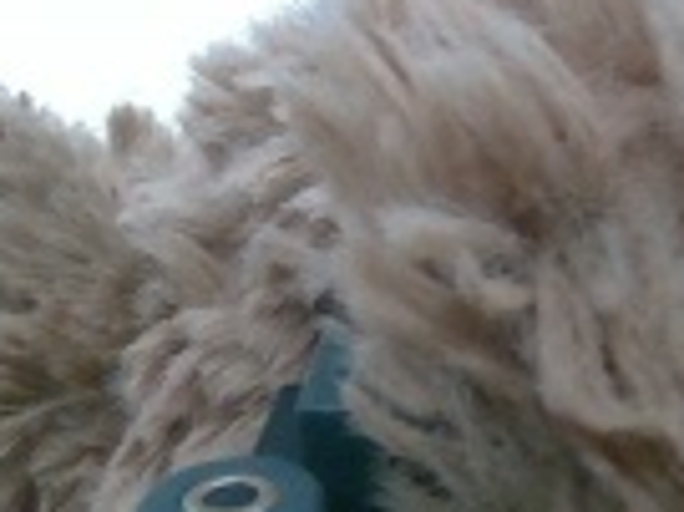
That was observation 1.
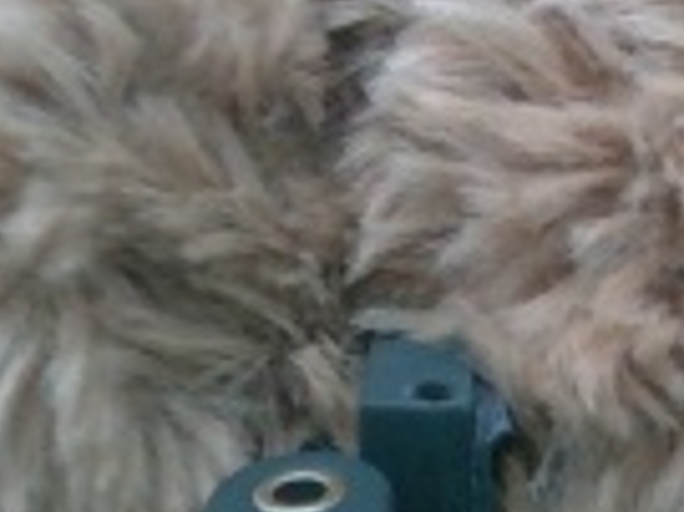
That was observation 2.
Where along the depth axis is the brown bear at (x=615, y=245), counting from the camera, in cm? 8.1 cm
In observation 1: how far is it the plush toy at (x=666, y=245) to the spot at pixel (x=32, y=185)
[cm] 9.1 cm
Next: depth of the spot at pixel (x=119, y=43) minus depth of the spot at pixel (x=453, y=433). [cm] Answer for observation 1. 16.8 cm
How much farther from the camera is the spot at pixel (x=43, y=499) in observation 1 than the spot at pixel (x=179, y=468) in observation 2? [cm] 4.8 cm
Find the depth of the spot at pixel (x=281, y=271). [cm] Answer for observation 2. 9.2 cm
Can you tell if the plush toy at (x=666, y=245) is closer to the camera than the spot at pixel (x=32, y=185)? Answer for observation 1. yes
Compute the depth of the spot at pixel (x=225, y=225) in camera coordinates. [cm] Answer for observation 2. 9.1 cm
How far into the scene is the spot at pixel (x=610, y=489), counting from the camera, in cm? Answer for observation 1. 7.4 cm
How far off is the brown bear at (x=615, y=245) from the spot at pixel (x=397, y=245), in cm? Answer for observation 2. 1.8 cm
